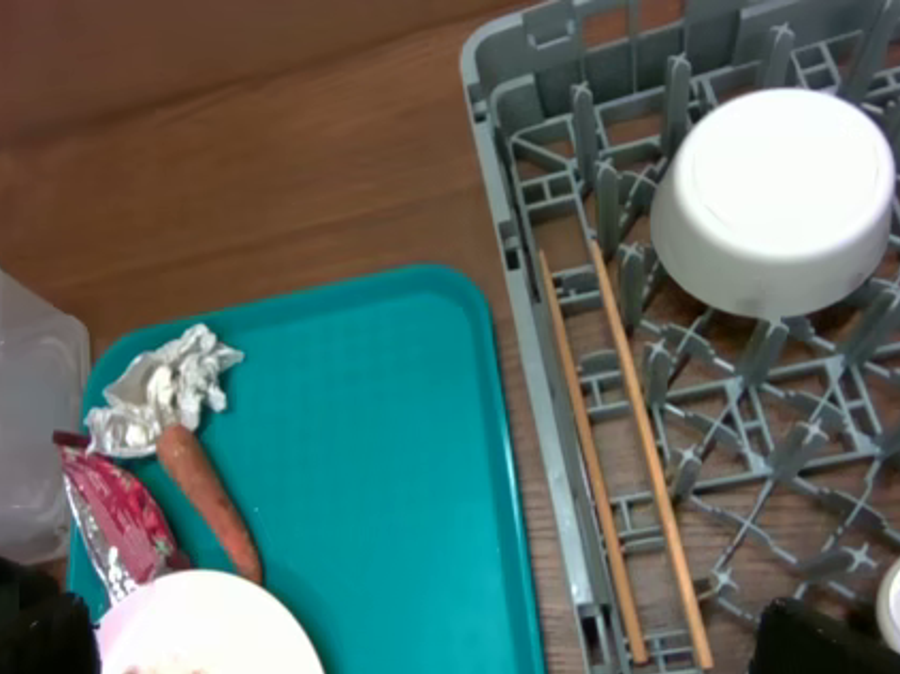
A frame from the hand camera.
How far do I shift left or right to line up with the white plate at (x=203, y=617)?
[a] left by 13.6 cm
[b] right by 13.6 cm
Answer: [a]
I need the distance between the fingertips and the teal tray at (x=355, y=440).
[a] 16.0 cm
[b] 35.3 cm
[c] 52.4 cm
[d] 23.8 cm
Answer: [b]
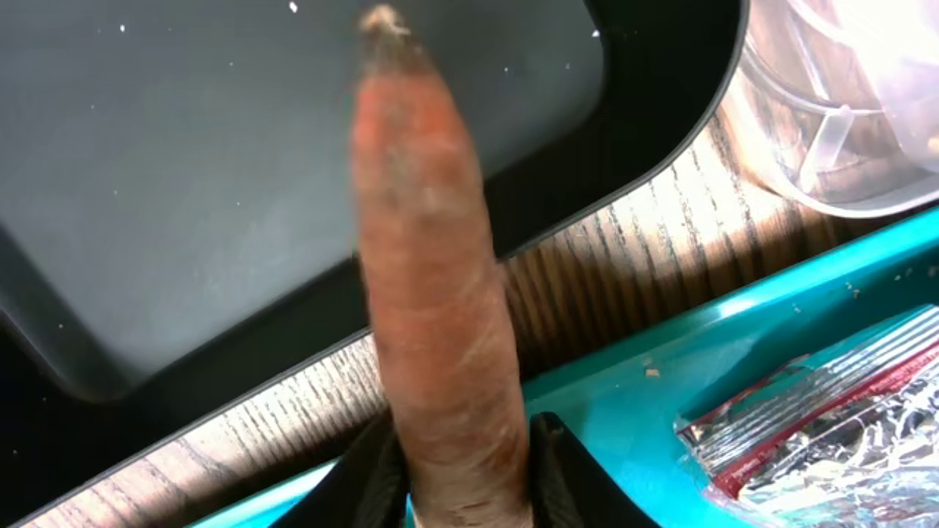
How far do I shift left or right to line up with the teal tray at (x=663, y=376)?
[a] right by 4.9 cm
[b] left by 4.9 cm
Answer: [a]
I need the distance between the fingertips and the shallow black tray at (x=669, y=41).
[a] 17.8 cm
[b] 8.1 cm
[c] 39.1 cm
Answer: [b]
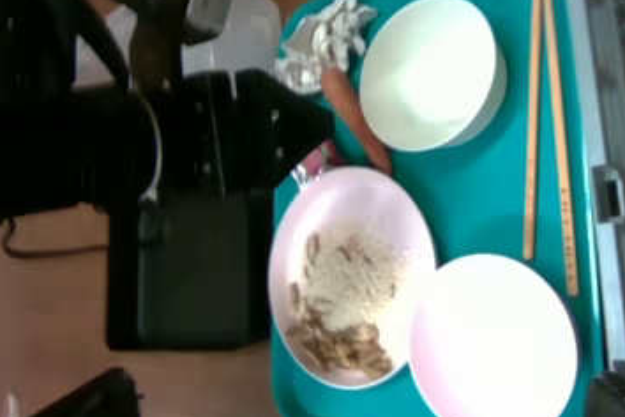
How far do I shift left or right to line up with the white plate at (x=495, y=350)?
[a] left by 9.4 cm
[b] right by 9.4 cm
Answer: [b]
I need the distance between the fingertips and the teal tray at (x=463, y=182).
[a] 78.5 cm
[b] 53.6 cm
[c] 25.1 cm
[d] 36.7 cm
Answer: [d]
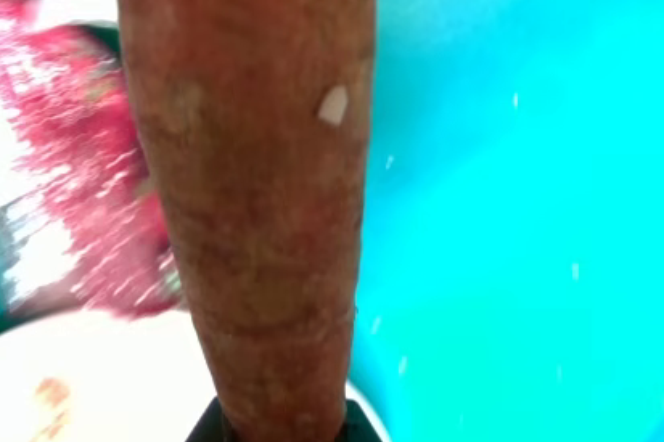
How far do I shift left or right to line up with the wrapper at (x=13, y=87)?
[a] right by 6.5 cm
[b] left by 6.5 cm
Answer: [b]
